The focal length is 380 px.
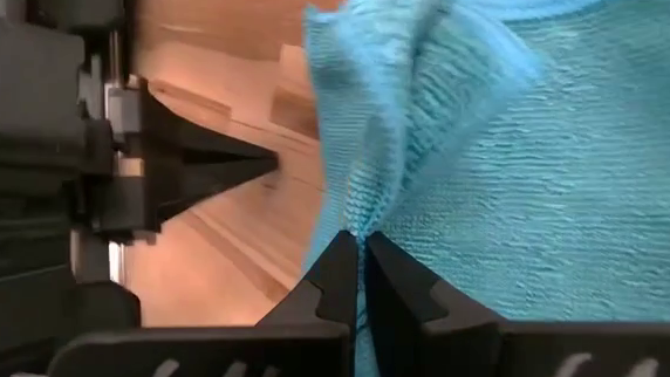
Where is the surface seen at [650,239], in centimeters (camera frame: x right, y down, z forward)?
(9.1, 1.5, 11.1)

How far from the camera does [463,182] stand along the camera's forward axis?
14.1 cm

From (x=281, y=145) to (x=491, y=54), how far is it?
123 mm

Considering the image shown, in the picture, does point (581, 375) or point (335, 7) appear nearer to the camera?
point (581, 375)

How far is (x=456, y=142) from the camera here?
13.9 cm

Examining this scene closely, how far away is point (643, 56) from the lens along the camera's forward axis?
108 millimetres

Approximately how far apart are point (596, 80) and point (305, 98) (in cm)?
12.9

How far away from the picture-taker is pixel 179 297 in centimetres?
31.3

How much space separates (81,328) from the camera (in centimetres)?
11.9

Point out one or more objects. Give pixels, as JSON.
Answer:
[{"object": "teal towel", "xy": [357, 210]}]

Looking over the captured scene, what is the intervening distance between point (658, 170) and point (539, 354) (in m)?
0.10

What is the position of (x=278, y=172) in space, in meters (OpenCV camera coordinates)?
(-0.033, -0.009, 0.219)

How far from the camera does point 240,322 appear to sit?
0.831 feet

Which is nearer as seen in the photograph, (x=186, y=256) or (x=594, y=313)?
(x=594, y=313)

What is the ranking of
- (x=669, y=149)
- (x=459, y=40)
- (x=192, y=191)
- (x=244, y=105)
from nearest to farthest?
1. (x=669, y=149)
2. (x=459, y=40)
3. (x=192, y=191)
4. (x=244, y=105)

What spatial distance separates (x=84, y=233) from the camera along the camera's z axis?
135mm

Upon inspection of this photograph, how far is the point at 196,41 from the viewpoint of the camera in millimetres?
272

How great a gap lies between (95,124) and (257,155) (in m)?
0.08
